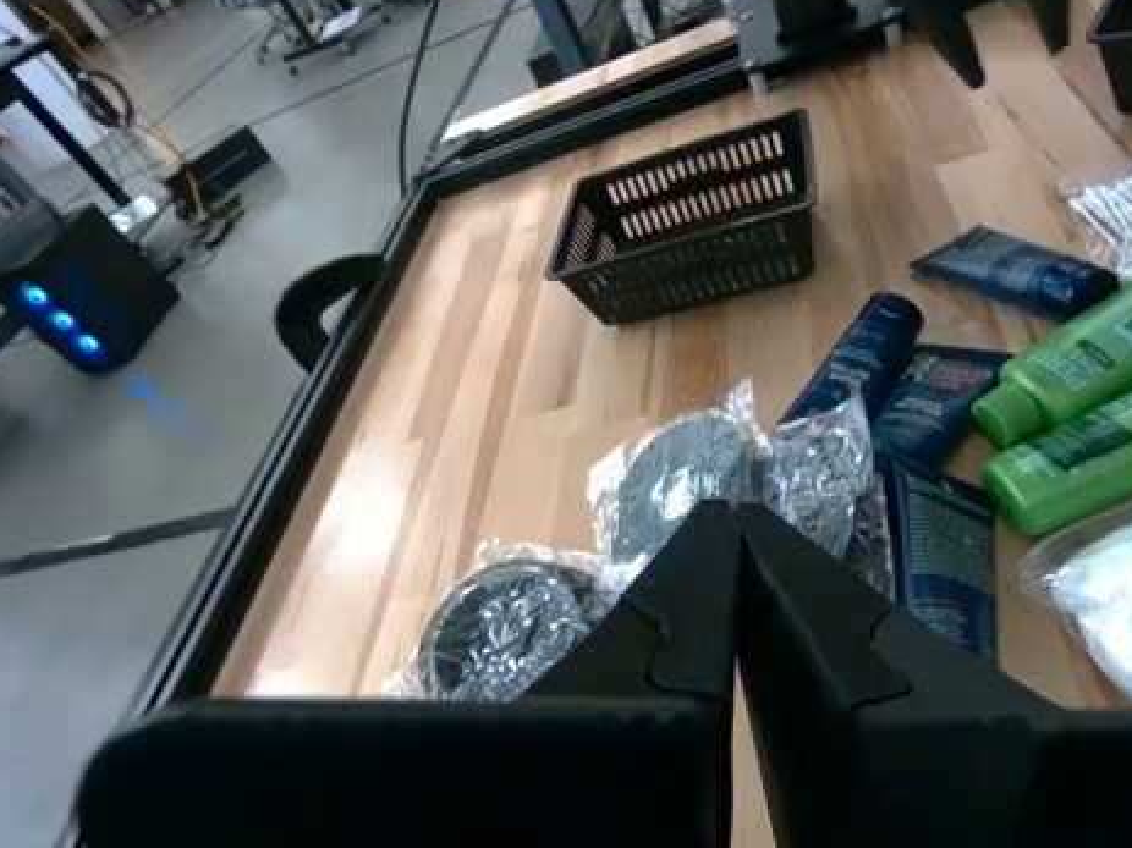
A gripper closing on the dark blue tube at <1001, 265> needs an opening of about 2.9 cm.
Between the basket at <663, 262> and the dark blue tube at <1001, 265>, the more distant from the lens is the basket.
A string stretched from the basket at <663, 262> to the dark blue tube at <1001, 265> would measure 17.0 cm.
